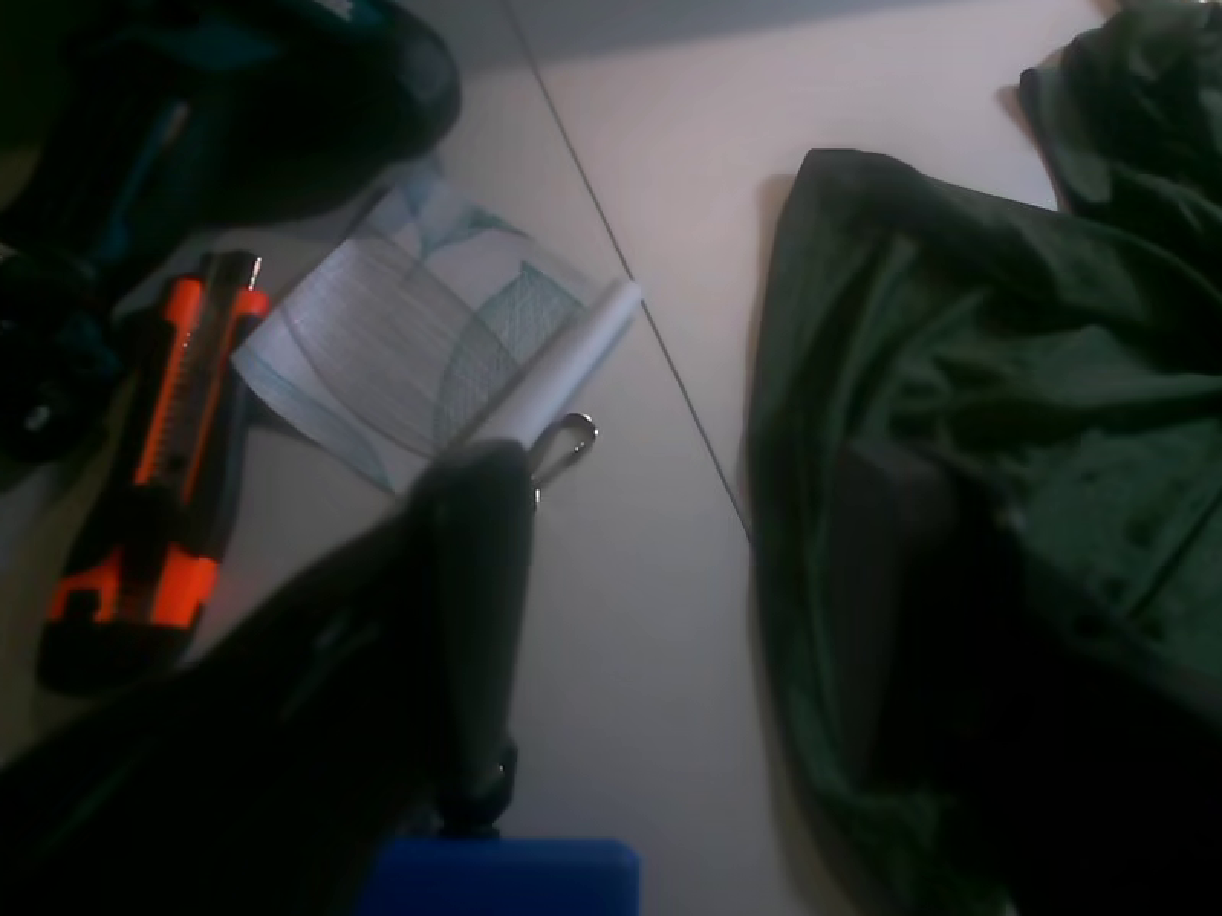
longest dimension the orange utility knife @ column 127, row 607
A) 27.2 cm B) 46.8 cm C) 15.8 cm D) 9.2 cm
C
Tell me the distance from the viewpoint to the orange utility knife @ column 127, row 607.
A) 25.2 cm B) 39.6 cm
A
